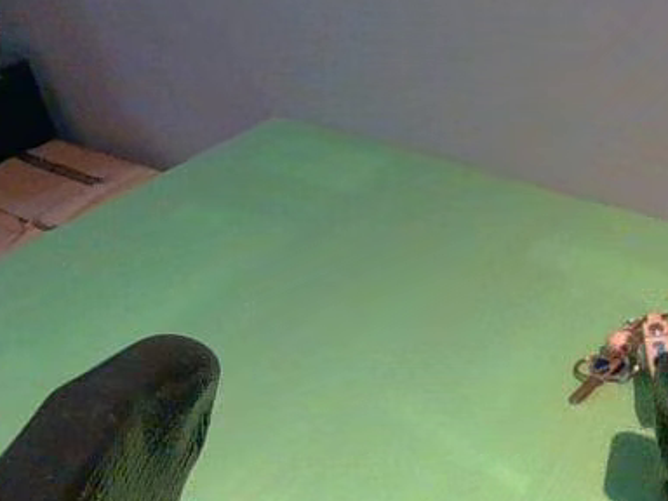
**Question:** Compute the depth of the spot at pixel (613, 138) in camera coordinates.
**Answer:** 20.7 inches

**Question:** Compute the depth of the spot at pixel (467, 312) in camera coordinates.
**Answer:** 17.9 inches

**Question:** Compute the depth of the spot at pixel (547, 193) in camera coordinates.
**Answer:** 22.6 inches

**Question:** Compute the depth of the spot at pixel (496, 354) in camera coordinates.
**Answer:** 16.5 inches

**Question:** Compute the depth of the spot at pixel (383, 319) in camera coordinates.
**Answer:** 17.9 inches

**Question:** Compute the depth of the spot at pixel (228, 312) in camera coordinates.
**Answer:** 18.6 inches

